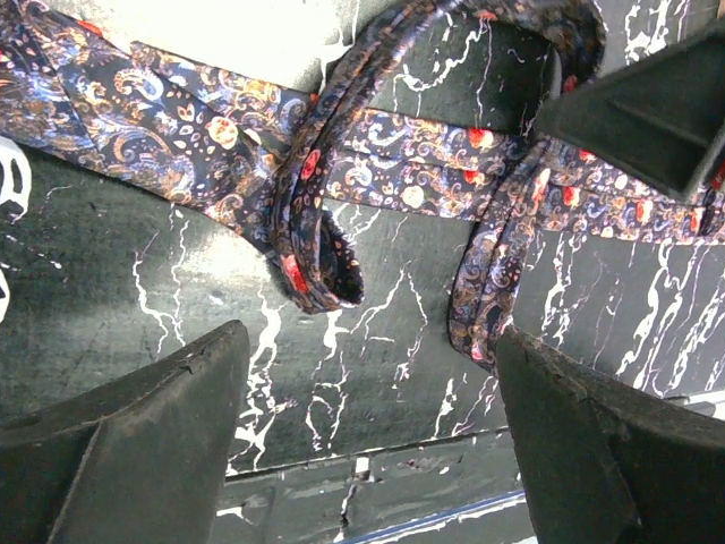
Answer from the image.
**Question:** Would you say point (613, 255) sits under 200 millimetres away from the camera?
**Answer:** no

**Question:** What's the range from the camera to point (278, 156)? Roughly is fine. Answer in a sentence.
**Answer:** Point (278, 156) lies at roughly 202 millimetres from the camera.

**Question:** Find the distance between point (62, 462) and the camera. Roughly is fine. Answer in a sentence.
**Answer:** The estimated depth of point (62, 462) from the camera is 63 millimetres.

**Question:** How distant is point (223, 472) from point (613, 255)? Roughly is fine. Answer in a sentence.
**Answer:** The vector from point (613, 255) to point (223, 472) has a length of 324 millimetres.

